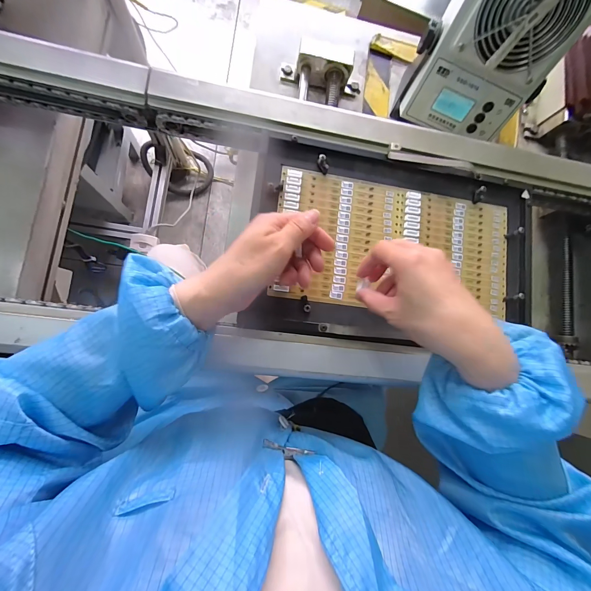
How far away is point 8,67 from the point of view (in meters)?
0.33

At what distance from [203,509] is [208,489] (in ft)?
0.05

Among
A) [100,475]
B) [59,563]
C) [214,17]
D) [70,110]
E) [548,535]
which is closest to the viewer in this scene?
[59,563]

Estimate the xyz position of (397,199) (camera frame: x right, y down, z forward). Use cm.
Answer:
(13.1, -12.4, 38.4)

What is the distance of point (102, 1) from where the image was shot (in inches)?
19.57

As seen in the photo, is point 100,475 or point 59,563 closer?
point 59,563

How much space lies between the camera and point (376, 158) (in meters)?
0.38

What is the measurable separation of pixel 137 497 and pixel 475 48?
59.7 centimetres

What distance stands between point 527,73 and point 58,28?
70.4cm

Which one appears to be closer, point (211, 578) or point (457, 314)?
point (211, 578)

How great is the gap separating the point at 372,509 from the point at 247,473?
107 millimetres

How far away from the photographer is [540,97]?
1.813ft

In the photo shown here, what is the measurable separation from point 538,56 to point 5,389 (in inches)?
25.44

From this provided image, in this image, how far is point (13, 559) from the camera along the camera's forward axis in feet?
0.47

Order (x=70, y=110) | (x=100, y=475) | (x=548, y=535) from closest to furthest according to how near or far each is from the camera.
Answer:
(x=100, y=475) → (x=548, y=535) → (x=70, y=110)

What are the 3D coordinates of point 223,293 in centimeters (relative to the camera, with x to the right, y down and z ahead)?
(-5.9, -0.2, 24.4)

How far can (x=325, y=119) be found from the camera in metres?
0.38

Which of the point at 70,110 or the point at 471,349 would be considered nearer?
the point at 471,349

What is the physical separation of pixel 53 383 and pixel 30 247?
0.989 ft

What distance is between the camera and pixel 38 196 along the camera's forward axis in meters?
0.42

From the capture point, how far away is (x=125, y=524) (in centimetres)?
19.6

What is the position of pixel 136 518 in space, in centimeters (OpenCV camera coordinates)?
(-10.5, 14.8, 19.9)

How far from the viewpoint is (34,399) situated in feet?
0.70
